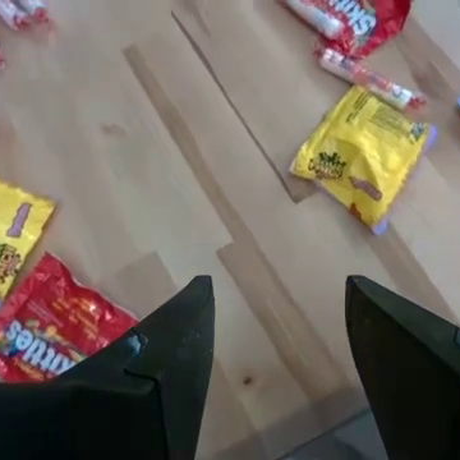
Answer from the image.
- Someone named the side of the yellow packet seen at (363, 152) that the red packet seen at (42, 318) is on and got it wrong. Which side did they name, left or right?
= right
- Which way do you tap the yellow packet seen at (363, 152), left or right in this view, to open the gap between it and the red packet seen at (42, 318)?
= right
